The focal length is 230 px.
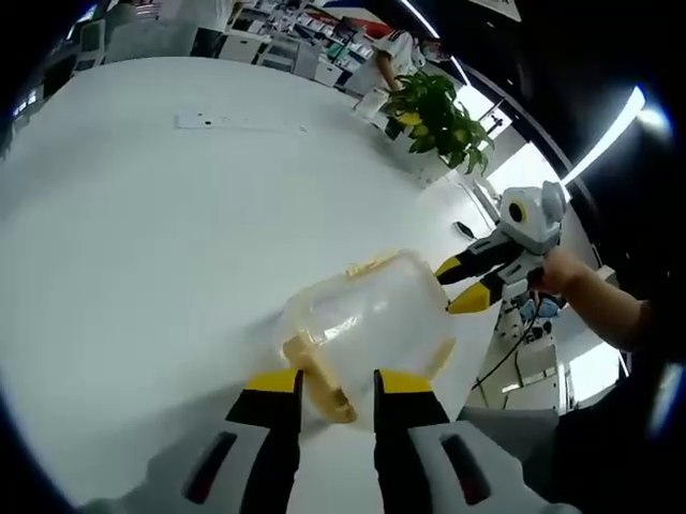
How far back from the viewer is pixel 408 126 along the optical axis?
0.562 meters

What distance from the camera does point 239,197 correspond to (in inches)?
9.55

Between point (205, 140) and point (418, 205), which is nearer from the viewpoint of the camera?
point (205, 140)

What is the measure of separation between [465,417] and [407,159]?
66.5cm

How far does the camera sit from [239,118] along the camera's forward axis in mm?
328

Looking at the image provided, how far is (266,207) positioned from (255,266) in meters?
0.085

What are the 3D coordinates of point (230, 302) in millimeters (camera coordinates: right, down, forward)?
(-94, 33, 180)

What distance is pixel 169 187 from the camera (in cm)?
19.1

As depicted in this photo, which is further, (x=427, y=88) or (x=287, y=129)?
(x=427, y=88)

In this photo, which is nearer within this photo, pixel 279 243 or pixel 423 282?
pixel 423 282

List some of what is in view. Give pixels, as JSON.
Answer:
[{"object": "single clear plastic food container", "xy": [367, 321]}]

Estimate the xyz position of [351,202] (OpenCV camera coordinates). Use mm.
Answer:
(20, -102, 362)

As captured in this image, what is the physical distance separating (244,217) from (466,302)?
0.251 metres

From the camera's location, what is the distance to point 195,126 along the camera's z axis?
0.841ft

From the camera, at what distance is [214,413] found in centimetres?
12.4

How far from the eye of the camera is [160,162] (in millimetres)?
195

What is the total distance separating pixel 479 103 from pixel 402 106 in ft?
19.163

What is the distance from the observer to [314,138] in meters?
0.427
